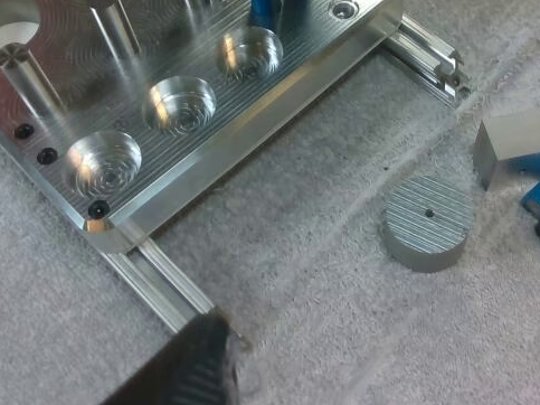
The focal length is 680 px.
how wide the ridged metal disc at pixel <428, 226> is (inches)? A rough figure will do. -> 2 in.
distance from camera to the ridged metal disc at pixel <428, 226> (inches)? A rough figure will do. -> 15 in.
depth of the small metal block at pixel <515, 142>
[inches] A rough figure will do. -> 16 in.
